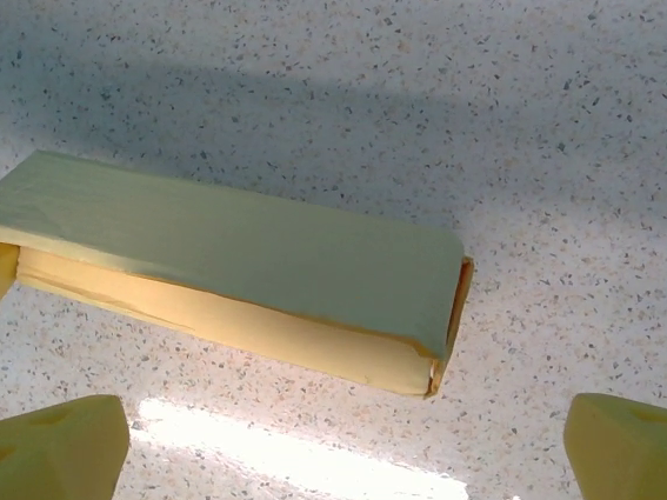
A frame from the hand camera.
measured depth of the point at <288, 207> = 152 mm.
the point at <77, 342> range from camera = 267 mm.
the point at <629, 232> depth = 224 mm.
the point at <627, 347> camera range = 222 mm.
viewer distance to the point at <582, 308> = 226 mm.
